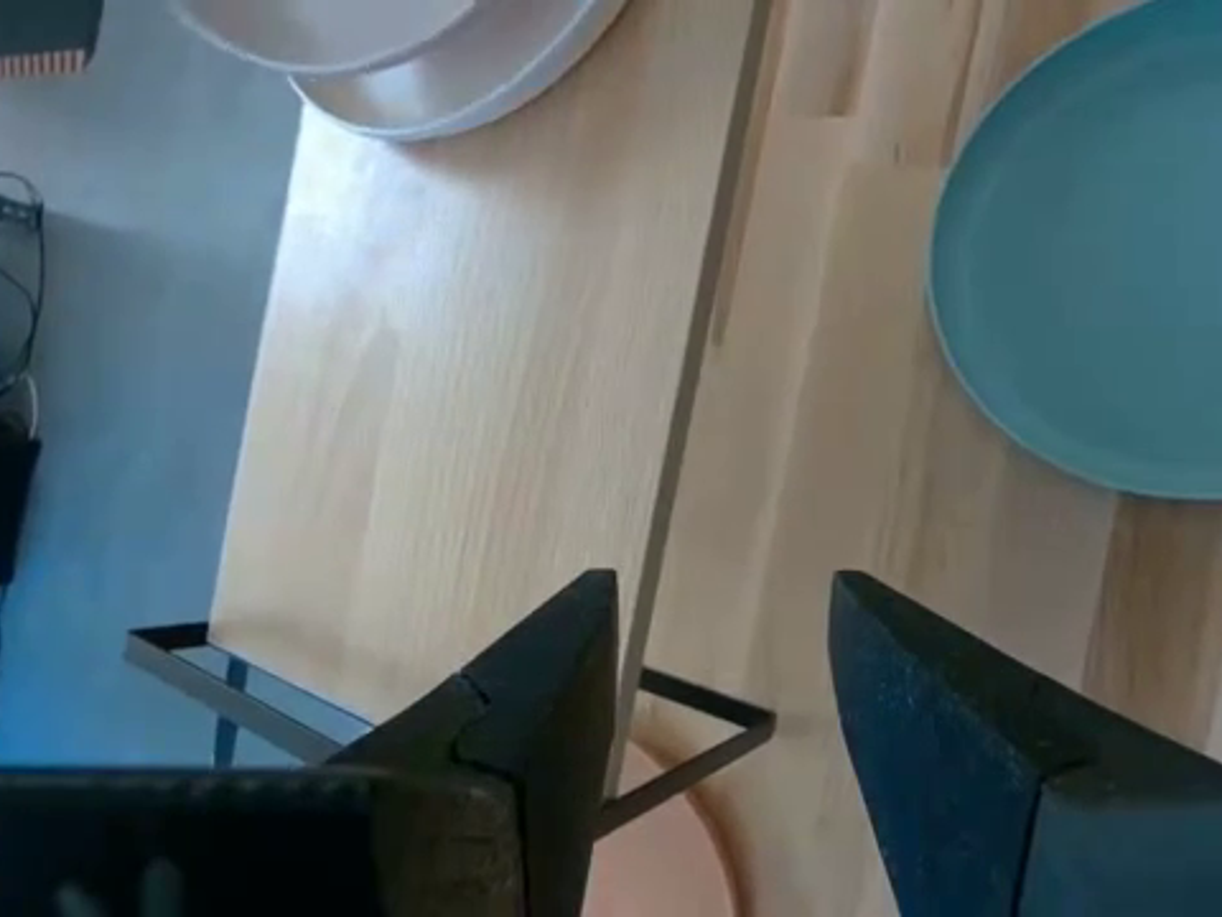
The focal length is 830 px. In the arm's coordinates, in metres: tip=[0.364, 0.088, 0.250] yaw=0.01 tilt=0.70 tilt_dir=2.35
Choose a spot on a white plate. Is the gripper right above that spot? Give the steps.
White plate: at (436, 98)
Spot straight below the gripper: (1014, 589)
Gap right in the image ≈ -0.143 m
Gap up in the image ≈ 0.160 m
Image right, in the arm's axes = (cos(yaw), sin(yaw)) = (cos(0.01), sin(0.01)) = (1.000, 0.010)
Image up, in the arm's axes = (-sin(yaw), cos(yaw)) = (-0.010, 1.000)
Move = gap right · image right + gap up · image up = -0.143 · (1.000, 0.010) + 0.160 · (-0.010, 1.000) = (-0.145, 0.159) m
New position = tip + move = (0.364, 0.088) + (-0.145, 0.159) = (0.219, 0.247) m
Length of the move = √((-0.145)² + 0.159²) = 0.215 m
Lined up (within 0.02 m)? 0.215 ≥ 0.02, so no
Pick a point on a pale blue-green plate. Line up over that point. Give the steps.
Pale blue-green plate: at (1200, 243)
Spot straight below the gripper: (1014, 589)
Gap right in the image ≈ 0.073 m
Gap up in the image ≈ 0.128 m
Image right, in the arm's axes = (cos(yaw), sin(yaw)) = (cos(0.01), sin(0.01)) = (1.000, 0.010)
Image up, in the arm's axes = (-sin(yaw), cos(yaw)) = (-0.010, 1.000)
Move = gap right · image right + gap up · image up = 0.073 · (1.000, 0.010) + 0.128 · (-0.010, 1.000) = (0.072, 0.129) m
New position = tip + move = (0.364, 0.088) + (0.072, 0.129) = (0.436, 0.217) m
Length of the move = √(0.072² + 0.129²) = 0.148 m
Already lined up (within 0.02 m)? 0.148 ≥ 0.02, so no
